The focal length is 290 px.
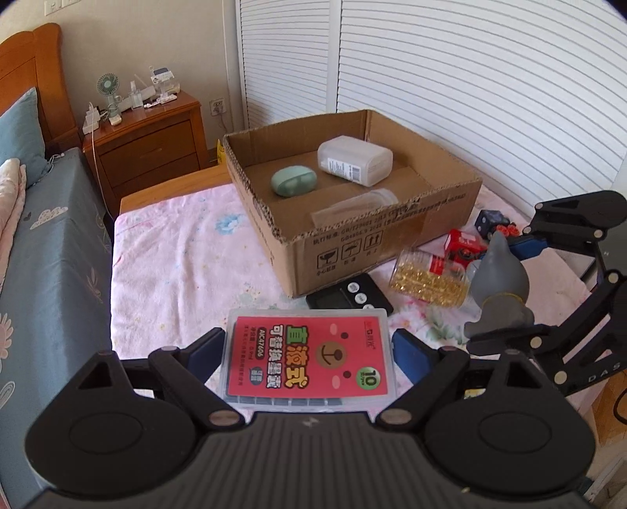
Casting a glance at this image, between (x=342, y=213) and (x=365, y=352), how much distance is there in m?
0.16

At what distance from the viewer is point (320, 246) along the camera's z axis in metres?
0.24

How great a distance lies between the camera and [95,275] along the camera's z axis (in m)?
0.58

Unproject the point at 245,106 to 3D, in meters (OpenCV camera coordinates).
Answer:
(-0.339, -0.828, 1.361)

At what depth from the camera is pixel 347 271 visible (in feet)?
0.93

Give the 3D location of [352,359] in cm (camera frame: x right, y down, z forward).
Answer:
(2.1, 4.8, 14.0)

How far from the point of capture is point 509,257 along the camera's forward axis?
0.16 meters

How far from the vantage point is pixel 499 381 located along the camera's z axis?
0.07 meters

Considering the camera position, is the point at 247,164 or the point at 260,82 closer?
the point at 247,164

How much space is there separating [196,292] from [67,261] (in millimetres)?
415

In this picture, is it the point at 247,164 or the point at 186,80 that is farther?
the point at 186,80

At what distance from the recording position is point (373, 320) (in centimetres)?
15.3

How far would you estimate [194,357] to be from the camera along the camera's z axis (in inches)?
4.29

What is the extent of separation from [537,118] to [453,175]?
27.8 centimetres

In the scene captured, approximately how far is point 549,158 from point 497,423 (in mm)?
567

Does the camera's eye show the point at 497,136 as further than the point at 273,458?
Yes

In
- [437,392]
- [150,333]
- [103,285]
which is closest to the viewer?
[437,392]

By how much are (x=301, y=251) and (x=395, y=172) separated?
240mm

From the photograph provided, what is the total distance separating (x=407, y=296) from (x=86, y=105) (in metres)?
1.43

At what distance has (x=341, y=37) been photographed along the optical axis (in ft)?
2.07

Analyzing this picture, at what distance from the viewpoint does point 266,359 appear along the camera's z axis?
0.455ft

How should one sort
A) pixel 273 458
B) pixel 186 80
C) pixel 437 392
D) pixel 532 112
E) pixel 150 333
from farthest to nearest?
pixel 186 80
pixel 532 112
pixel 150 333
pixel 437 392
pixel 273 458

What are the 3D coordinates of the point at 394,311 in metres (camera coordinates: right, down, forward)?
(0.081, 0.046, 0.268)
